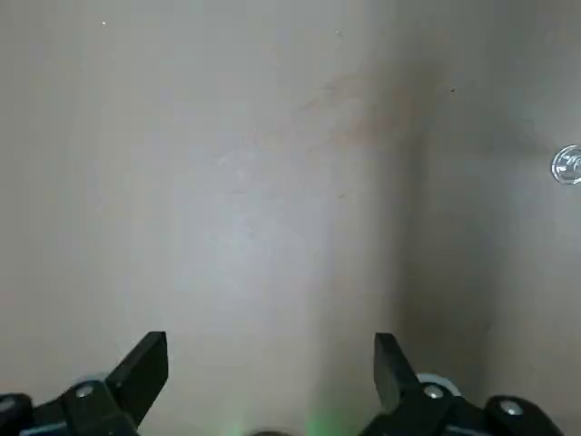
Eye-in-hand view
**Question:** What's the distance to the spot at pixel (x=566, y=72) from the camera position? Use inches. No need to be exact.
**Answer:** 20 inches

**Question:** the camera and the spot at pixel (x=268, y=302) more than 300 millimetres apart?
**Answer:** Yes

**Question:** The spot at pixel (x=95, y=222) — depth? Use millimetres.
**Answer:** 610 millimetres

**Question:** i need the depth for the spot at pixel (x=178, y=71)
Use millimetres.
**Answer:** 542 millimetres

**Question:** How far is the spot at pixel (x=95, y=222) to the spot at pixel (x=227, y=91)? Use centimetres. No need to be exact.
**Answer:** 32 centimetres

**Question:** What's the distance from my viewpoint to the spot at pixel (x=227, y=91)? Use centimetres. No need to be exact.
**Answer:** 54 centimetres

